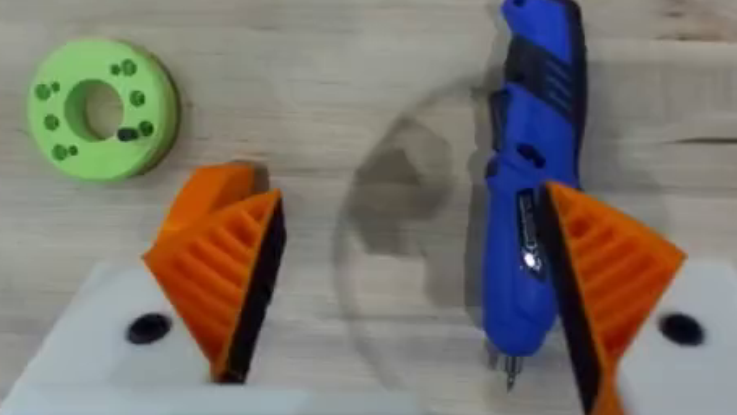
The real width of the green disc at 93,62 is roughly 9.2 cm.
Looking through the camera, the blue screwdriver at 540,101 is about 32.6 cm away.
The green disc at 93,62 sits 36.2 cm from the camera.
